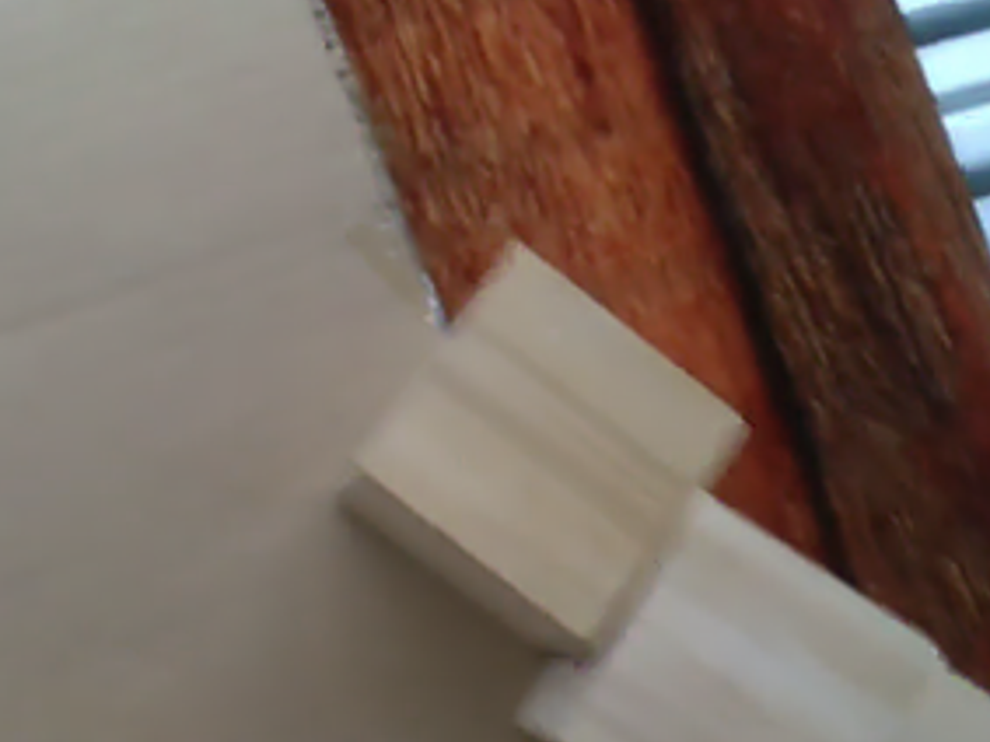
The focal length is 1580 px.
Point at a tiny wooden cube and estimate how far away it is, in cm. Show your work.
Pixel: (540, 456)
Opposite edges: (425, 369), (662, 544)
Span in pixels = sqrt((662 - 425)^2 + (544 - 369)^2) = 295 px
Real span ≈ 6.0 cm
Depth = focal length * real span / span in pixels = 1580 * 6.0 / 295 = 32.1 cm
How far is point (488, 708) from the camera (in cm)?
37.5
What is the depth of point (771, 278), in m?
0.388
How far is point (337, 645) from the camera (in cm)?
37.4
